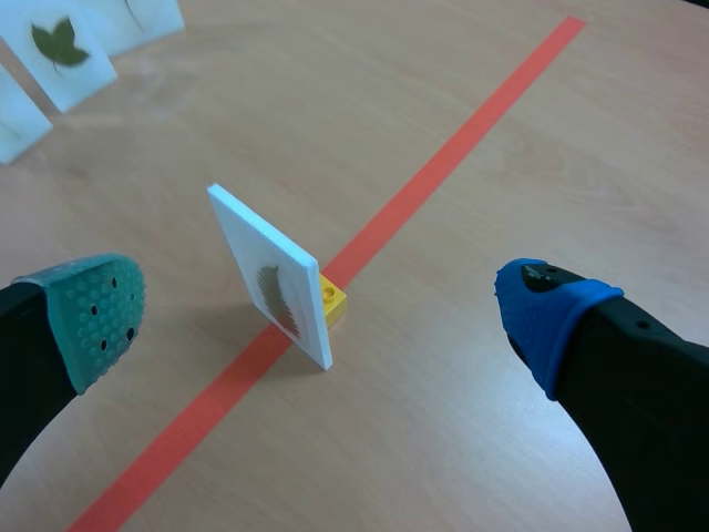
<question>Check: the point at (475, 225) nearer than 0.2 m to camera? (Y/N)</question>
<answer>N.</answer>
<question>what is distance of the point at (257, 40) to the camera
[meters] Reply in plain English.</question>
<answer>The estimated depth of the point at (257, 40) from the camera is 0.432 m.</answer>
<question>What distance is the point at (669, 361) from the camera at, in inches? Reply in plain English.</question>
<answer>Along the camera's viewing axis, the point at (669, 361) is 2.5 in out.</answer>
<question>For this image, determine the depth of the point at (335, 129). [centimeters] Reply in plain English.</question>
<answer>Measured from the camera, the point at (335, 129) is 36.7 cm away.</answer>
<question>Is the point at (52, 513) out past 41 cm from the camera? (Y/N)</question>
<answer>N.</answer>
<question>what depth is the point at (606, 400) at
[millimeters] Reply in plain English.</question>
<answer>The camera is separated from the point at (606, 400) by 79 mm.</answer>
